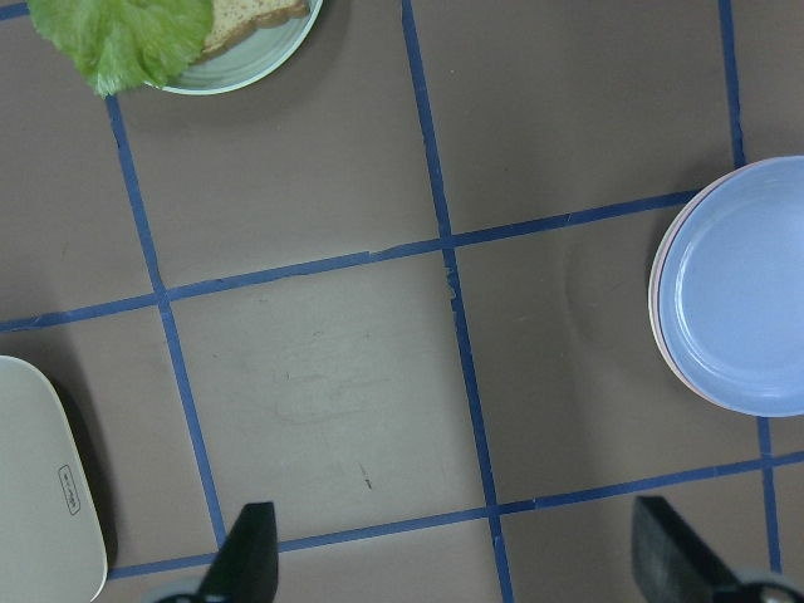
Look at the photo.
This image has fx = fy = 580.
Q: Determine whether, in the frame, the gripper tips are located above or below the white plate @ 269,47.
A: below
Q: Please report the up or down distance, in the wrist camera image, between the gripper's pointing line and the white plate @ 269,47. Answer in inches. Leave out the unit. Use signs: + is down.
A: -8.7
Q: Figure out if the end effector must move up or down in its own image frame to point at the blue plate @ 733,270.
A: up
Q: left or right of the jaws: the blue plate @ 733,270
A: right
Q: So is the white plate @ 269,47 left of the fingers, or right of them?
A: left
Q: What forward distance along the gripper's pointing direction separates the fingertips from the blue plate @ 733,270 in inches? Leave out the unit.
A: 12.6
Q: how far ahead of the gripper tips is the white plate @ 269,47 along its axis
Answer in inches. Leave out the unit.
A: 12.5
